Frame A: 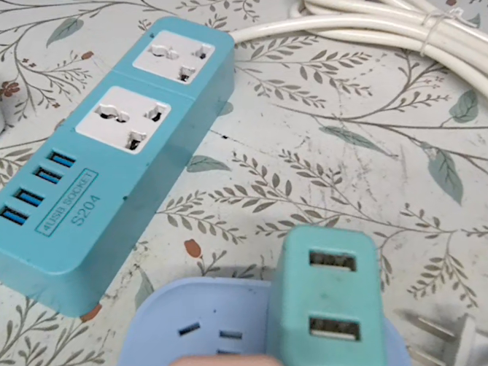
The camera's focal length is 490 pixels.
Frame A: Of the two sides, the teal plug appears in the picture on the right.
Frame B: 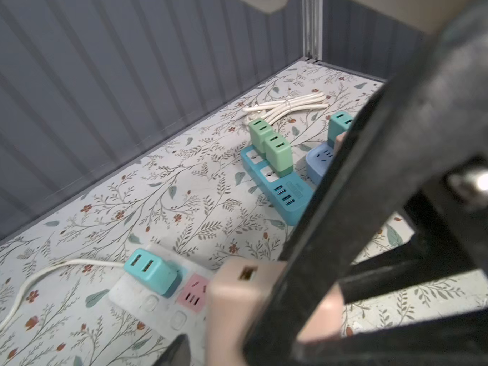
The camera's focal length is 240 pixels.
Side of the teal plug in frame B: left.
